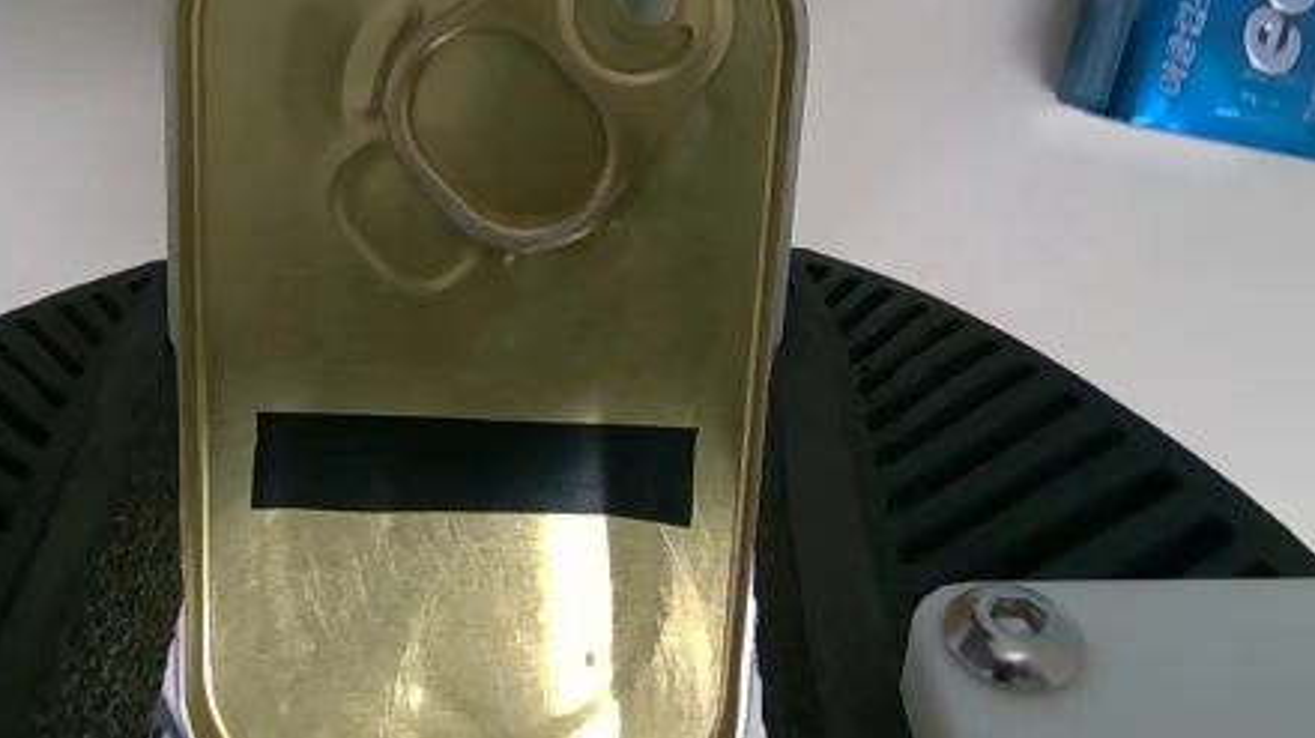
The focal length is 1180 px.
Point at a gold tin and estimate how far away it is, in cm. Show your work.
Location: (485, 70)
Edge pixels: (176, 329), (770, 363)
Apparent size = √((770 − 176)² + (363 − 329)²) = 595 px
Real size ≈ 5.2 cm
Distance = focal length × real size / apparent size = 1180 × 5.2 / 595 = 10.3 cm
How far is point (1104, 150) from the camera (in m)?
0.19
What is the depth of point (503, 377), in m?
0.10
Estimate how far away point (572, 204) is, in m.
0.10
